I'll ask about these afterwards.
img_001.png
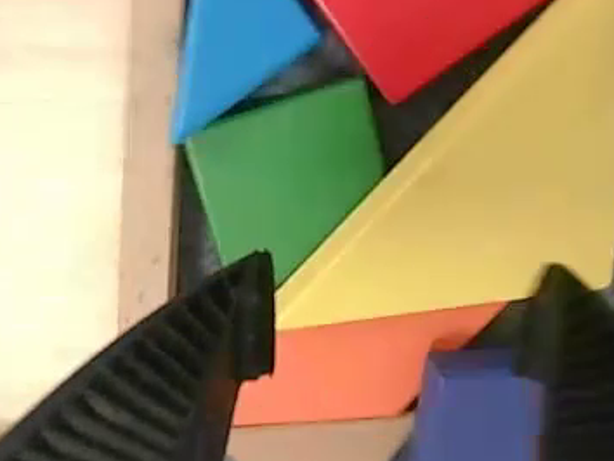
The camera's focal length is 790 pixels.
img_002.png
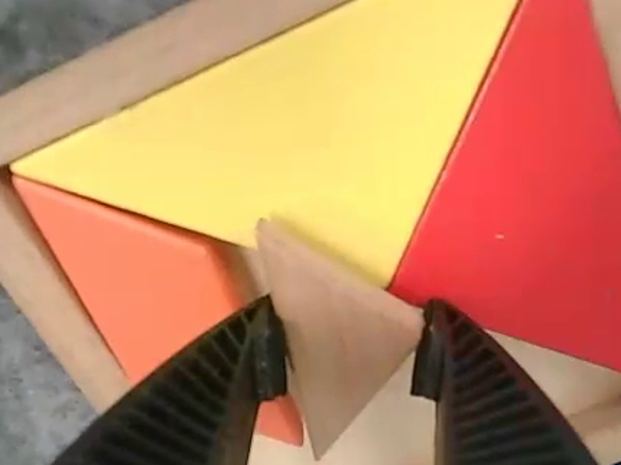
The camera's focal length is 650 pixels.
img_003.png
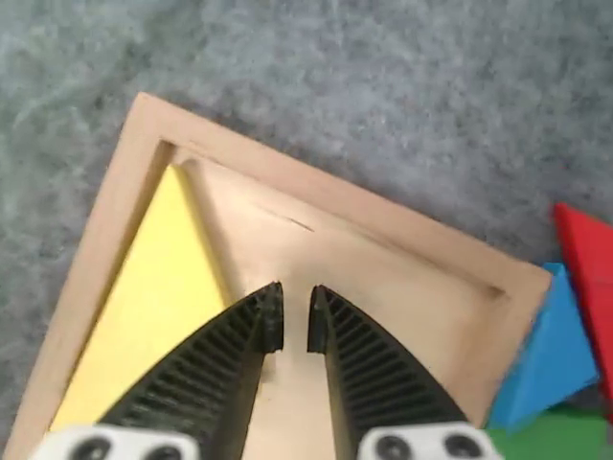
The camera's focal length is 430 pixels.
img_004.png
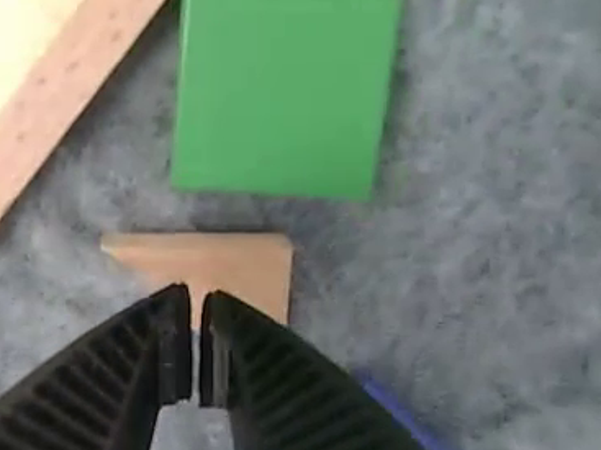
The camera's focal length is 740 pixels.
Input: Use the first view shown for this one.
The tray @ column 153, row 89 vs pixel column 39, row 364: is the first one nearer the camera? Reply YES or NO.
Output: YES
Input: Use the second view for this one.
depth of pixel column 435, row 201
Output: I'd estimate 0.117 meters.
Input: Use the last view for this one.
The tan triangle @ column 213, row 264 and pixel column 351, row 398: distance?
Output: Close to 0.046 meters.
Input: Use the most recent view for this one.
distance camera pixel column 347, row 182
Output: Pixel column 347, row 182 sits about 0.131 meters away.
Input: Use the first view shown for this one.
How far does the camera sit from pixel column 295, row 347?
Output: It's roughly 0.164 meters from the lens.
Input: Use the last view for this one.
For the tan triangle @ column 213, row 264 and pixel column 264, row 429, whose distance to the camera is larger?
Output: It would be the tan triangle @ column 213, row 264.
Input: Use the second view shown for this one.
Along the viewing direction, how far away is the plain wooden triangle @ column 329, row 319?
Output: Maybe 0.115 meters.
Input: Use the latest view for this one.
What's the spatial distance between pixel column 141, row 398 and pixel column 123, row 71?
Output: Roughly 0.058 meters in a straight line.
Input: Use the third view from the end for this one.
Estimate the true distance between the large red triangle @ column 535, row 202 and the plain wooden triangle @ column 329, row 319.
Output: Around 0.043 meters, point to point.
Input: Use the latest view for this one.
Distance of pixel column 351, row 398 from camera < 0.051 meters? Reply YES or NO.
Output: NO
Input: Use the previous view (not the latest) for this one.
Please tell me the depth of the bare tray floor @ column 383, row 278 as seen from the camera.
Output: It's 0.129 meters away.
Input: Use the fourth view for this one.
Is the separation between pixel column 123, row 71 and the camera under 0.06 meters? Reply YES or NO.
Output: NO
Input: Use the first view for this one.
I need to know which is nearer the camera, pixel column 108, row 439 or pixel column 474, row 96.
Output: Pixel column 108, row 439 sits closer.
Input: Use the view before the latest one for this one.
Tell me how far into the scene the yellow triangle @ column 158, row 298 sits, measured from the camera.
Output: I'd estimate 0.126 meters.
